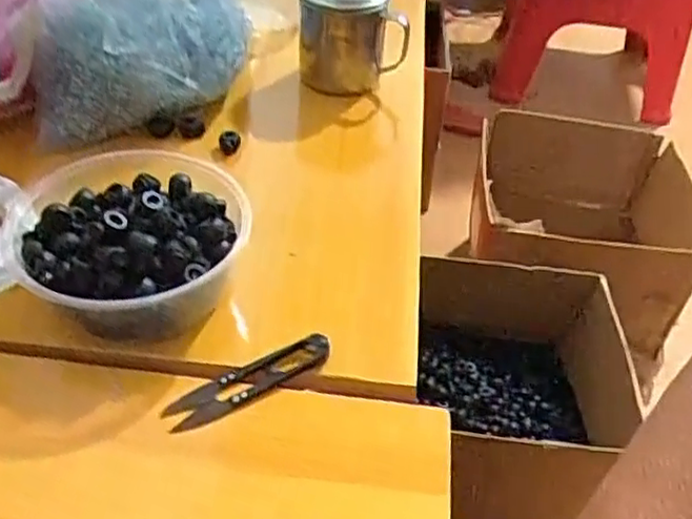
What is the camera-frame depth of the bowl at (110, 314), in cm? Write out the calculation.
Edge pixels: (0, 238), (249, 238)
Physical size parallel to the image plane ≈ 15.5 cm
Apparent size = 249 − 0 = 249 px
Focal length ≈ 720 px
Depth = focal length × physical size ÷ apparent size = 720 × 15.5 ÷ 249 = 44.8 cm
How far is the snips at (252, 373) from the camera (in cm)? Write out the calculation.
Edge pixels: (162, 418), (328, 339)
Physical size parallel to the image plane ≈ 10.5 cm
Apparent size = √((328 − 162)² + (418 − 339)²) = 184 px
Depth = focal length × physical size ÷ apparent size = 720 × 10.5 ÷ 184 = 41.1 cm
